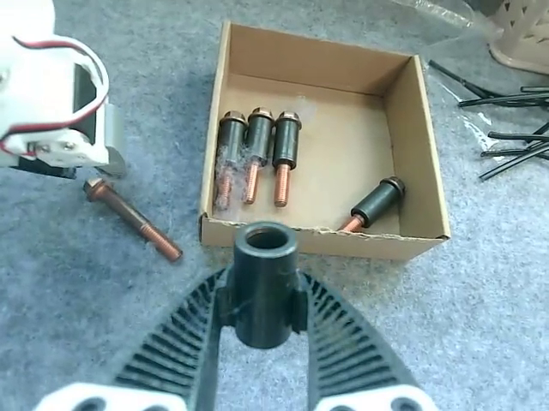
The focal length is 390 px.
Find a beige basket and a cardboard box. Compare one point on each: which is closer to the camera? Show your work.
Beige basket: pixel (523, 44), depth ~ 38.0 cm
Cardboard box: pixel (366, 132), depth ~ 32.4 cm
Comparison: 32.4 < 38.0
Closer to the camera: cardboard box
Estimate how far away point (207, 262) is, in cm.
25.1
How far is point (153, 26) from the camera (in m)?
0.33
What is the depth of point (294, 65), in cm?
31.1
